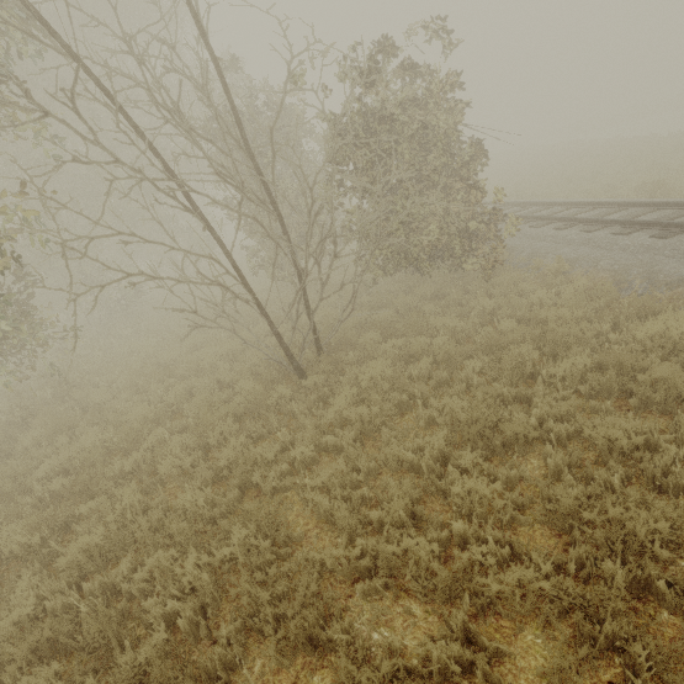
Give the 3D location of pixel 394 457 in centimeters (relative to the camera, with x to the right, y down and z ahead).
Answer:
(70, 157, 527)

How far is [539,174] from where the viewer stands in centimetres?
2574

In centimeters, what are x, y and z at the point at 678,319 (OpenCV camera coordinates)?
(500, -31, 615)

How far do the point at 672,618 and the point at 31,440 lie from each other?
35.0ft

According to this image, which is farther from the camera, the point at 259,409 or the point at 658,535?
the point at 259,409

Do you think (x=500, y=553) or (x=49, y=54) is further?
(x=49, y=54)

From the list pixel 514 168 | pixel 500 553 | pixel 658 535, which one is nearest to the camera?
pixel 658 535

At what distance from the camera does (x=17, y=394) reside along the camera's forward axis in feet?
34.3

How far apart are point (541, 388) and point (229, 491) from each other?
4.66 metres

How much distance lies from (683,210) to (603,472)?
9362 mm

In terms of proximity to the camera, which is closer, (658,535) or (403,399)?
(658,535)

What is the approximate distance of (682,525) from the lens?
151 inches

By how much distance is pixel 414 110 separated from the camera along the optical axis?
932cm

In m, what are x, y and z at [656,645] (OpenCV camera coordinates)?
(2.40, 2.33, 3.01)

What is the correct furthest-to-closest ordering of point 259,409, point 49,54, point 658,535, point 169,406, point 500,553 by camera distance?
point 49,54 > point 169,406 > point 259,409 > point 500,553 > point 658,535

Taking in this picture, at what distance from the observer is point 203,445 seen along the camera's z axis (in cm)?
693

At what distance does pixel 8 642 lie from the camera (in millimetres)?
3923

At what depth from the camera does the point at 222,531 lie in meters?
4.78

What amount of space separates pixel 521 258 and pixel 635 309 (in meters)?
4.26

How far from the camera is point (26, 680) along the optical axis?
3.33 metres
